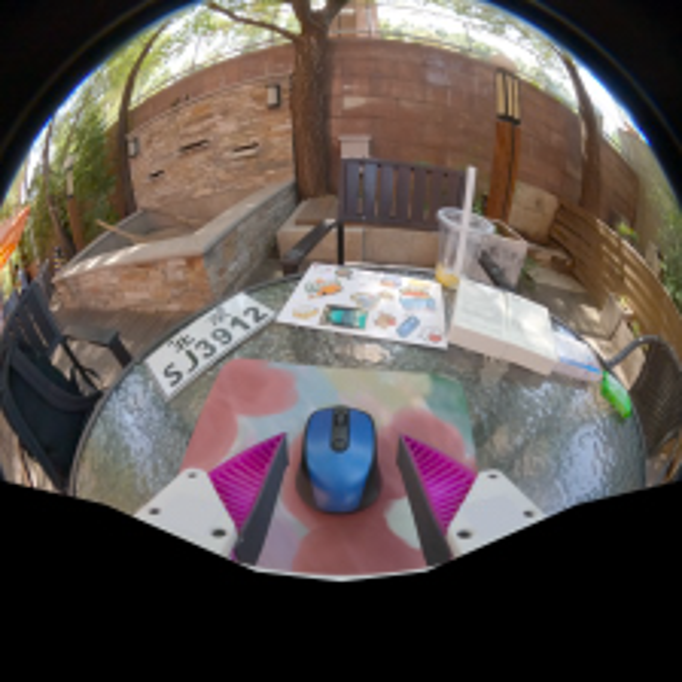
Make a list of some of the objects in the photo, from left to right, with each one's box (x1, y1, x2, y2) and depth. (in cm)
- white license plate: [146, 292, 274, 399]; 31.9 cm
- colorful mouse pad: [180, 359, 475, 575]; 24.4 cm
- white sticker sheet: [277, 265, 448, 350]; 36.1 cm
- brown wooden chair: [280, 158, 466, 274]; 88.8 cm
- blue computer mouse: [295, 405, 381, 515]; 16.2 cm
- clear plastic cup: [435, 207, 496, 289]; 31.6 cm
- white book: [448, 277, 557, 374]; 28.6 cm

